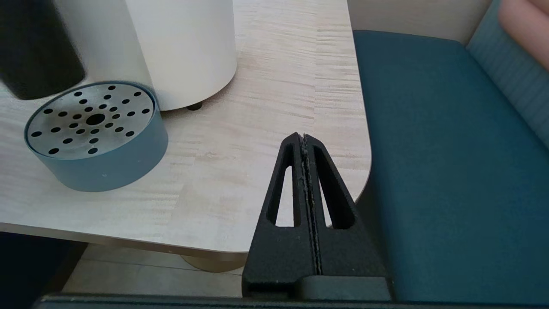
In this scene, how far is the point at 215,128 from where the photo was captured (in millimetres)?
334

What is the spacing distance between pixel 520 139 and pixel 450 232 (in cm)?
38.9

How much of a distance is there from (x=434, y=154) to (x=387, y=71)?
1.177 ft

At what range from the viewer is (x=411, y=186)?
0.591 m

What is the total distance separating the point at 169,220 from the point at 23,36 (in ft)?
0.589

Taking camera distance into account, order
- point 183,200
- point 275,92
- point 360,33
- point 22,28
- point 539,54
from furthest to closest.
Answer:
1. point 360,33
2. point 539,54
3. point 275,92
4. point 183,200
5. point 22,28

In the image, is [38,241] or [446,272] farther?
[38,241]

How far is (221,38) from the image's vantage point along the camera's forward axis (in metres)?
0.328

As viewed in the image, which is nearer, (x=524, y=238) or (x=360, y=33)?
(x=524, y=238)

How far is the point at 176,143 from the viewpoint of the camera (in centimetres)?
31.7

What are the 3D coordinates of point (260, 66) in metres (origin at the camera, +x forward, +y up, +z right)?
(0.429, 0.137, -0.024)

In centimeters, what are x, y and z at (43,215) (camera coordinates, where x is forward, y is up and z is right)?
(25.1, -5.7, -21.6)

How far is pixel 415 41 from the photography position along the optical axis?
1014 millimetres

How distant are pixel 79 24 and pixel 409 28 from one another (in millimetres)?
1208

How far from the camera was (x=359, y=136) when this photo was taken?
0.326 meters

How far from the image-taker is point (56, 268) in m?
0.883

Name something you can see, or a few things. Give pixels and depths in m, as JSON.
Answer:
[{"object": "cup", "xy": [39, 56], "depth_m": 0.210}]

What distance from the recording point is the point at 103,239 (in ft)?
0.804
